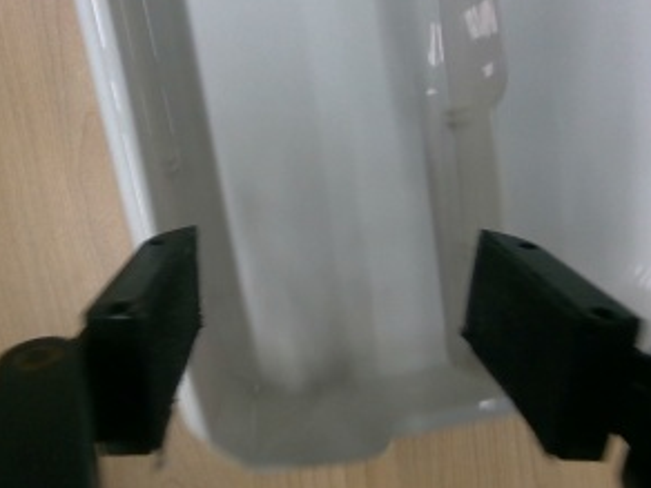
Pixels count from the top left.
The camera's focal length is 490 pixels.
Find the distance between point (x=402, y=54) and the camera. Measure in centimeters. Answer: Its depth is about 23.5 centimeters.
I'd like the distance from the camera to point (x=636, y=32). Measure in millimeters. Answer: Looks like 253 millimeters.
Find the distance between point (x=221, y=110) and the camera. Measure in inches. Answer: Close to 9.0 inches.
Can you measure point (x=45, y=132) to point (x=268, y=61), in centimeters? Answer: 11.4 centimeters
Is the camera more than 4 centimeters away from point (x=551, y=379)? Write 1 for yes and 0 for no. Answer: 1
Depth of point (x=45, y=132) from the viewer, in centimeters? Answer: It's about 22.5 centimeters away.
